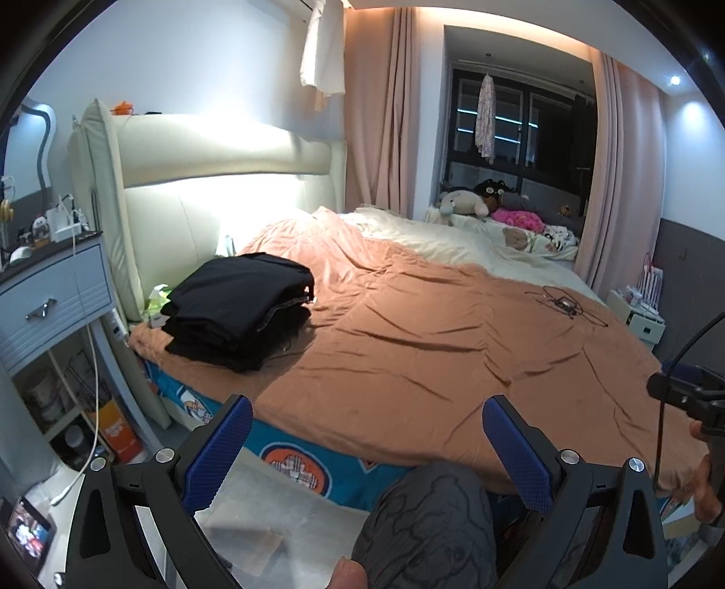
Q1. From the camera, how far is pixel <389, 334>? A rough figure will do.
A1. around 0.66 m

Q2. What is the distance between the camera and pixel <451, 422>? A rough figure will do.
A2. around 0.42 m

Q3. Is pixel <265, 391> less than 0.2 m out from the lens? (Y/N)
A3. N

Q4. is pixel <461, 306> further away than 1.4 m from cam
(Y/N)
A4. N

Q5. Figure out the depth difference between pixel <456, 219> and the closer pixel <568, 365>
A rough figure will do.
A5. around 1.17 m

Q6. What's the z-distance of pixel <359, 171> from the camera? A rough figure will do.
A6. around 1.72 m

